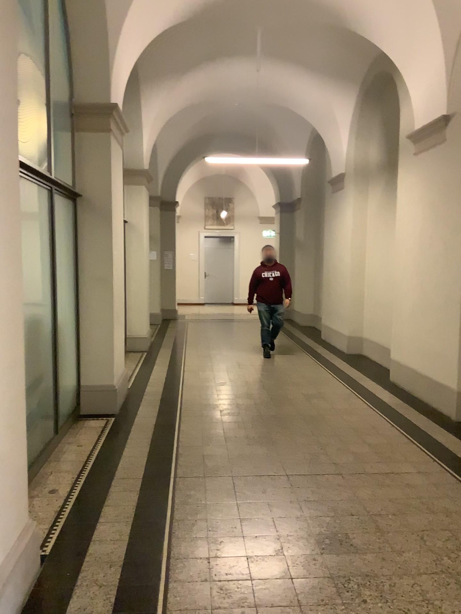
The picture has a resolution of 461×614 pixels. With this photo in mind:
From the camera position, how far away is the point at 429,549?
2.77 m

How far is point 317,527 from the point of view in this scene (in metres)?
2.96

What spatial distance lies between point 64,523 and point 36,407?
1280 mm

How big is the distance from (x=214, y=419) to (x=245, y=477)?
4.21 ft

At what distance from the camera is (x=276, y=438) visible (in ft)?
14.4

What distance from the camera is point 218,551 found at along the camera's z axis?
2.70 meters

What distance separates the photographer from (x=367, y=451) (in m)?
4.13

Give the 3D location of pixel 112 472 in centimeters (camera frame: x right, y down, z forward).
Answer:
(-84, 124, 368)

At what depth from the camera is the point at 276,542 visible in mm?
2805

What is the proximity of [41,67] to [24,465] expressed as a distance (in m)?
2.99

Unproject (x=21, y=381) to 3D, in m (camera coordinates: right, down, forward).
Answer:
(-0.94, 0.37, 2.31)

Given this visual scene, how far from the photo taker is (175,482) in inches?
139

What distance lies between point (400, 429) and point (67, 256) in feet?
10.9

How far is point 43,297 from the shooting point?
4.13 metres

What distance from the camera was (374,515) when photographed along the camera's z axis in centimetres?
310

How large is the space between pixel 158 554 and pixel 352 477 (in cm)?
157

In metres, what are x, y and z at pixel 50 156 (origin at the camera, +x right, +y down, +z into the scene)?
(-1.49, -1.20, 4.24)
